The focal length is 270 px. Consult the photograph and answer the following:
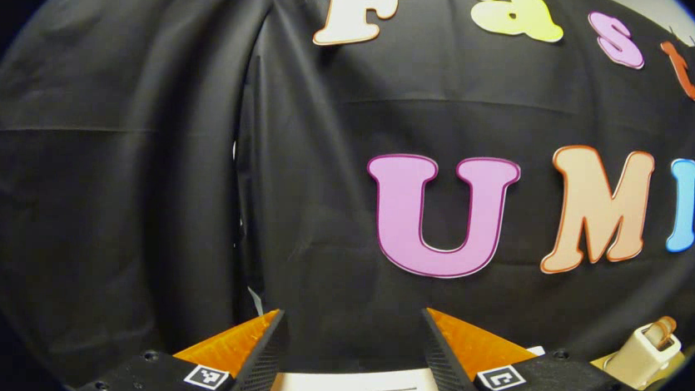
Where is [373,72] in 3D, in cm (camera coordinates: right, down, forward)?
(5.7, -32.1, 55.3)

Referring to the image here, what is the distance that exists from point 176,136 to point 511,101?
664mm

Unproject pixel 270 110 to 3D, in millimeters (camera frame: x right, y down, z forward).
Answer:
(-179, -224, 573)

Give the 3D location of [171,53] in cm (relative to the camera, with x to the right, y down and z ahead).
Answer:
(-34.7, -31.1, 36.3)

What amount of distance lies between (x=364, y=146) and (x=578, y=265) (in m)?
0.574

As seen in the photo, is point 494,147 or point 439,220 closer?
point 494,147

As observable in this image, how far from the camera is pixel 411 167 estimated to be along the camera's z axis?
535 mm

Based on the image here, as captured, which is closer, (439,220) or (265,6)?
(439,220)

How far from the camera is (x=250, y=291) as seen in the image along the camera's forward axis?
0.587 m

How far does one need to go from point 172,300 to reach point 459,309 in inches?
23.53

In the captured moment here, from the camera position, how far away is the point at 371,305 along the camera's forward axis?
54.9cm

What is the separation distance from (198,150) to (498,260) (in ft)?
2.174

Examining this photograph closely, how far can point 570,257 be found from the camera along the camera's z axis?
1.312 ft

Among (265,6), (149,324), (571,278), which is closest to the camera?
(149,324)

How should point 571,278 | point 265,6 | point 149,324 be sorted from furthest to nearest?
point 265,6 > point 571,278 > point 149,324

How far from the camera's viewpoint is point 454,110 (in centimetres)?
49.1

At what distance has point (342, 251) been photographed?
563 millimetres

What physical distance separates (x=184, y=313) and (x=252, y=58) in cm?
69.3

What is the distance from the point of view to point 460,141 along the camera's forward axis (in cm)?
49.2

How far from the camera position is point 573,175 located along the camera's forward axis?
383mm

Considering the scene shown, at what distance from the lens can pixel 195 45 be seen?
1.363ft

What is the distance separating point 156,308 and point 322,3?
3.097 feet
